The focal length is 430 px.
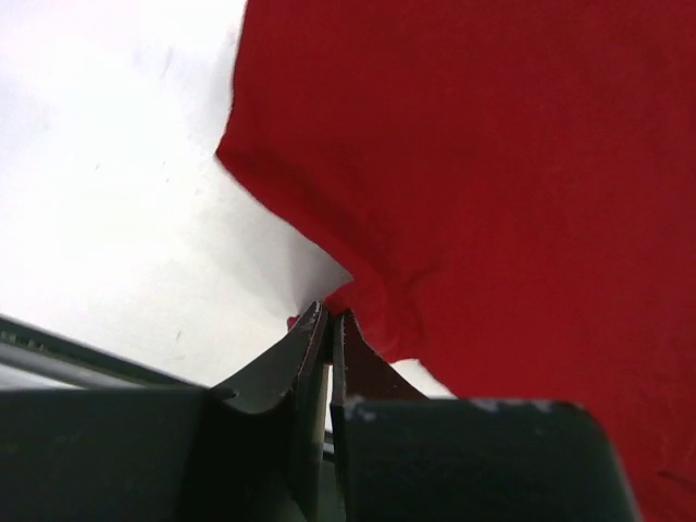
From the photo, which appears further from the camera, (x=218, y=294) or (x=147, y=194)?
(x=218, y=294)

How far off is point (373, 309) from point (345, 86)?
0.14 meters

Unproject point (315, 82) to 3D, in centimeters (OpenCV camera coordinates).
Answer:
(-1.7, -10.5, 24.3)

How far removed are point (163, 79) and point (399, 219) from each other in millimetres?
162

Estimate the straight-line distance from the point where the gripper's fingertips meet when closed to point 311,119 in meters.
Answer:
0.15

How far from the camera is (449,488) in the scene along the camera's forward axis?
2.9cm

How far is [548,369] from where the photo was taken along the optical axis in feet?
1.12

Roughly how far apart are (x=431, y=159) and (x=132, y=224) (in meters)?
0.19

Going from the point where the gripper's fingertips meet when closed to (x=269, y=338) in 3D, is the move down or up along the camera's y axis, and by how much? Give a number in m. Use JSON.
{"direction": "down", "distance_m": 0.036}

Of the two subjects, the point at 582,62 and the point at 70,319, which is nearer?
the point at 582,62

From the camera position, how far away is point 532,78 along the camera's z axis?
0.25 m

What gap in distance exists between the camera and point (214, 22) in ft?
0.75

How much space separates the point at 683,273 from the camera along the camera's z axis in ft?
1.03

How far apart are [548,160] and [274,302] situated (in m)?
0.21

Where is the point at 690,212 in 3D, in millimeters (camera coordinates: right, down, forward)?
(239, -37, 294)

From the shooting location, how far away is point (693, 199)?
0.29 meters

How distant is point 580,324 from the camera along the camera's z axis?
1.078 ft

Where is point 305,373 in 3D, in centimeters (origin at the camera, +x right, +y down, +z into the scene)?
(-0.8, 2.2, 8.9)

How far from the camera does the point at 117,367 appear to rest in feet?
1.03

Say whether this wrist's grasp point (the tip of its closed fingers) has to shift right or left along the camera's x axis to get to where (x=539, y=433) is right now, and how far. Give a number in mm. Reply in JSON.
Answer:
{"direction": "right", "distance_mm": 19}

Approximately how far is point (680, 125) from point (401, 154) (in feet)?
0.59

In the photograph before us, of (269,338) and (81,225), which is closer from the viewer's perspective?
(81,225)

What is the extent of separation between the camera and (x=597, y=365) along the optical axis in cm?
34.7

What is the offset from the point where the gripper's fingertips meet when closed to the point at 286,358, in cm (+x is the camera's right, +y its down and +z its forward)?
(-0.8, 0.3, -5.5)

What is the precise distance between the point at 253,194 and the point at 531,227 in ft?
0.61
